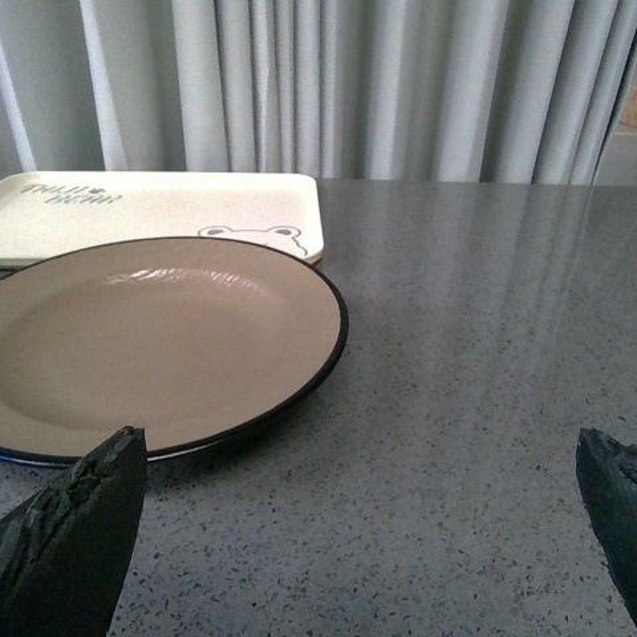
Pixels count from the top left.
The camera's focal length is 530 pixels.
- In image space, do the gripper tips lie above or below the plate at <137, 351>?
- Below
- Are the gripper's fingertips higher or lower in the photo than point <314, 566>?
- Higher
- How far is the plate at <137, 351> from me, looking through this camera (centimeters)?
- 32.2 cm
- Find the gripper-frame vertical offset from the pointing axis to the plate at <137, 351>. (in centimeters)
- Down by 10.5 cm
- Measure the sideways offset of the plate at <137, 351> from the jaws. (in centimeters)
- Left by 11.3 cm
